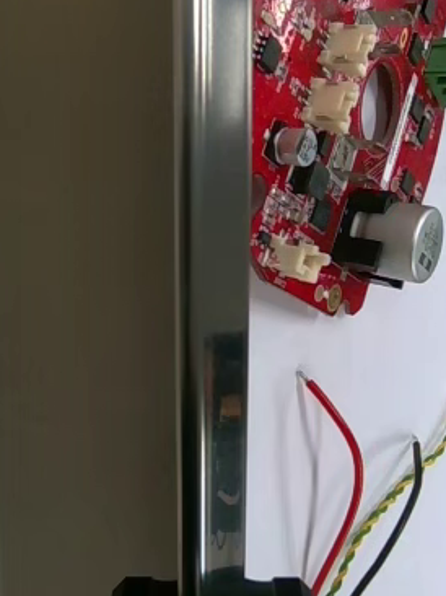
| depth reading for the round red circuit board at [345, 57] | 13.1 cm. |
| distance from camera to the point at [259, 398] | 16.0 cm. |
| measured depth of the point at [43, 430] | 12.6 cm. |
